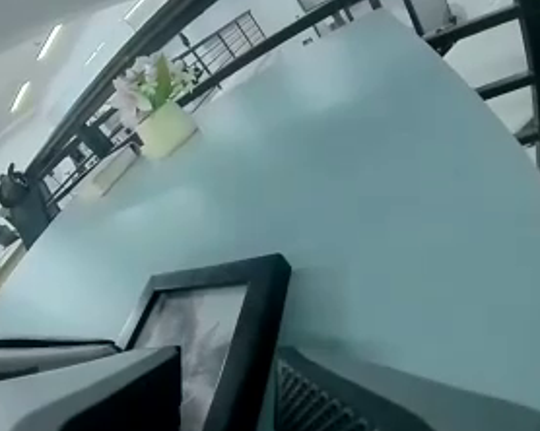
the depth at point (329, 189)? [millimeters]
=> 192mm.
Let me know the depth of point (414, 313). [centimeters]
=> 10.8cm.
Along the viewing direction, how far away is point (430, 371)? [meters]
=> 0.089m.
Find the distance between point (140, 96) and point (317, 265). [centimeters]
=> 45.7cm.
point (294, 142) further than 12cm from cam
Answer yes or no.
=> Yes.
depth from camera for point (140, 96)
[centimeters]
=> 45.5cm.
